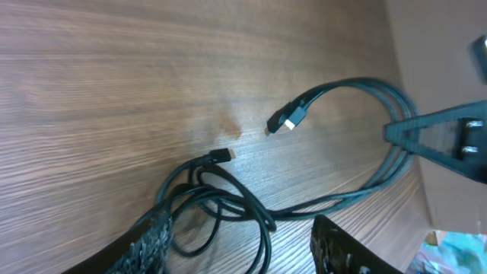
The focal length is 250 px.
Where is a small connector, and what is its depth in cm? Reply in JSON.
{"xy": [290, 115], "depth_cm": 27.7}
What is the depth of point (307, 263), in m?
0.376
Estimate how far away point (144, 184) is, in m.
0.241
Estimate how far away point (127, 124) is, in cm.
23.8
